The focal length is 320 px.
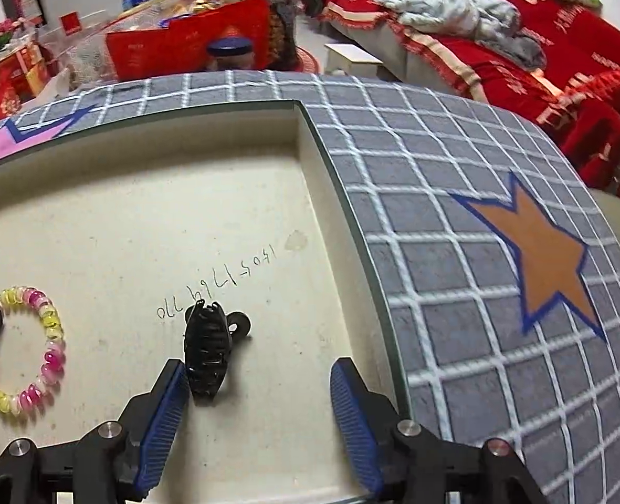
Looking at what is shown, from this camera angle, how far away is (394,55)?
1290 millimetres

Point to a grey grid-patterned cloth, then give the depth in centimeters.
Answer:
(450, 222), 19.5 centimeters

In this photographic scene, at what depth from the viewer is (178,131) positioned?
0.18 m

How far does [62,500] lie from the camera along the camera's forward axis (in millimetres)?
71

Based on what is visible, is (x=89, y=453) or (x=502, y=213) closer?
(x=89, y=453)

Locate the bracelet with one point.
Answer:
(51, 332)

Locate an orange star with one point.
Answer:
(550, 264)

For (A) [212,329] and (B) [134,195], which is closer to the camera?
(A) [212,329]

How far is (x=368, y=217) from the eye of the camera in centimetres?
18.7

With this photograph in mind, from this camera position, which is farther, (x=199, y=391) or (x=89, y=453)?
(x=199, y=391)

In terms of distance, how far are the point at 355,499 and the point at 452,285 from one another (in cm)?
11.8

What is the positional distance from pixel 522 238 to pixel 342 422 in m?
0.19

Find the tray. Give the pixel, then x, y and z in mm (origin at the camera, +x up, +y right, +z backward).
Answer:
(135, 222), at (18, -94, -158)

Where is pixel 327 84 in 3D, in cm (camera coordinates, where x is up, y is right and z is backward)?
(16.7, 2.3, -29.2)

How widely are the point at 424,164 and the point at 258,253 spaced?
0.15 meters

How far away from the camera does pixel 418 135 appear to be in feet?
0.84

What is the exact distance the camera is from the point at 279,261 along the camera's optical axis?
0.507ft

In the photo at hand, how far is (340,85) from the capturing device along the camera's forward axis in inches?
11.58

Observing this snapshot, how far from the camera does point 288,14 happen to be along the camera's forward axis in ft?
2.21

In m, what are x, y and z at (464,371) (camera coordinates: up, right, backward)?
(-0.054, 0.077, -0.136)

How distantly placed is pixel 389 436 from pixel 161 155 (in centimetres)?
19.4
